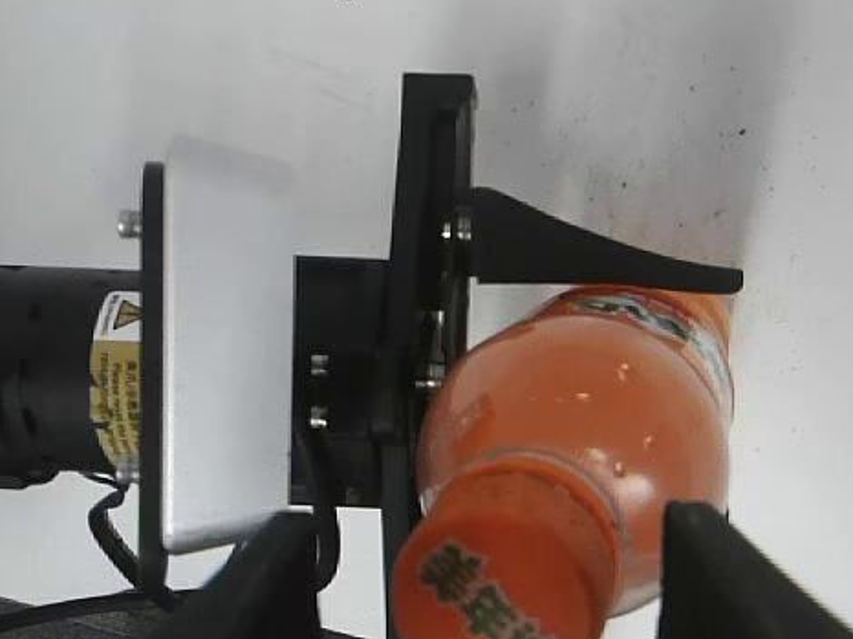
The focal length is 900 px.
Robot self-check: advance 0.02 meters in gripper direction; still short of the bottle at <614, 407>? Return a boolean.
true
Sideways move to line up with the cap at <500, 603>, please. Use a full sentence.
The arm's lateral step to align the jaws with the cap at <500, 603> is 0.001 meters to the right.
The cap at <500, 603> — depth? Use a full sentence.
Looking through the camera, the cap at <500, 603> is about 0.113 meters away.
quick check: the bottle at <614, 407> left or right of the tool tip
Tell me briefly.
The bottle at <614, 407> is positioned to the gripper's right.
